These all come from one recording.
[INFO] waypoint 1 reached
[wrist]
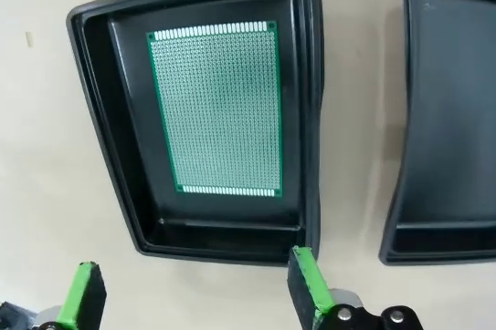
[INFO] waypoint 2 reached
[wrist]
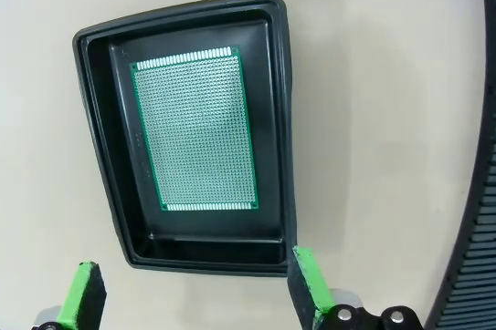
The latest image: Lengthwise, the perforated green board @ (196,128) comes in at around 12 centimeters.
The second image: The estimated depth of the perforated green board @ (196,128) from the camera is 23 centimeters.
